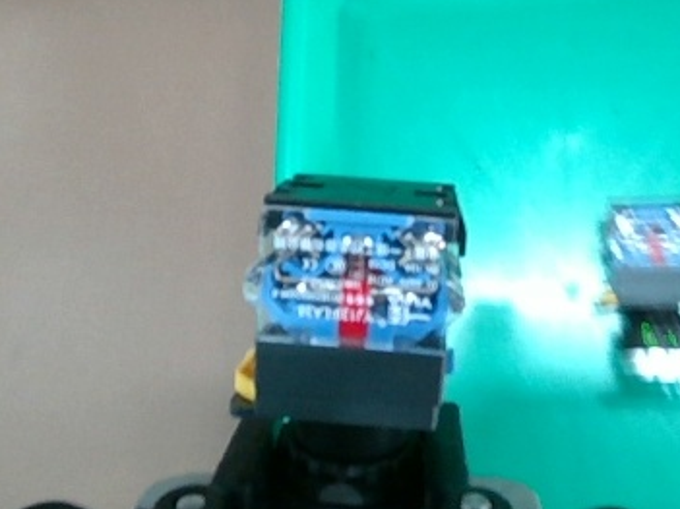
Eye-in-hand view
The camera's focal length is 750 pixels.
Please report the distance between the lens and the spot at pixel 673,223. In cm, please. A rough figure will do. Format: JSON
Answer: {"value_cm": 28}
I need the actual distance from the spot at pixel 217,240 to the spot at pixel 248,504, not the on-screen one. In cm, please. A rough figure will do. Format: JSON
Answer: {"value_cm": 24}
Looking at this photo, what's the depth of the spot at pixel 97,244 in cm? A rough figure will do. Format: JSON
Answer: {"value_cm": 38}
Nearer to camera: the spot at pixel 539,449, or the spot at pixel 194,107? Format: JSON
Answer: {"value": "spot at pixel 539,449"}
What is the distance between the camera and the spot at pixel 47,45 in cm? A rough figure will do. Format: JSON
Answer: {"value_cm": 40}
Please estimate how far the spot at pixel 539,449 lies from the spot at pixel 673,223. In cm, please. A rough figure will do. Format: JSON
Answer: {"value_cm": 11}
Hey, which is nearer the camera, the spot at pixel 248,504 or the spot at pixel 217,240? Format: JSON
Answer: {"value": "spot at pixel 248,504"}
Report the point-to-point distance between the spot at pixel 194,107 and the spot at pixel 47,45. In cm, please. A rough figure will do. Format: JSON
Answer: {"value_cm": 9}
